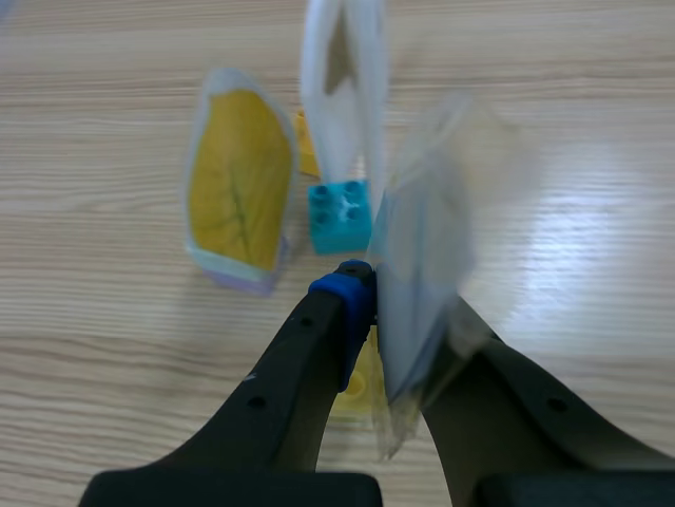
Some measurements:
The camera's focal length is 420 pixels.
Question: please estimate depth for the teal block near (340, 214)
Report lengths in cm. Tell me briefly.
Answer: The estimated depth of the teal block near (340, 214) from the camera is 21.0 cm.

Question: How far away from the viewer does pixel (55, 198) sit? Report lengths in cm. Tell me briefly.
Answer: Seen from the camera, pixel (55, 198) lies at a depth of 26.3 cm.

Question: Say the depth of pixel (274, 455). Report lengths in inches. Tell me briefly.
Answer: In camera coordinates, pixel (274, 455) has a depth of 2.4 in.

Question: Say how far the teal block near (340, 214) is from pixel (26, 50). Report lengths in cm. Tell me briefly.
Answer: As the crow flies, the teal block near (340, 214) to pixel (26, 50) is 32.6 cm.

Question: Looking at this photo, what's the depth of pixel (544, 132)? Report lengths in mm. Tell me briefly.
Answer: The camera is separated from pixel (544, 132) by 246 mm.

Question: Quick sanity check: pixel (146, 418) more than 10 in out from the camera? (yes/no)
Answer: no

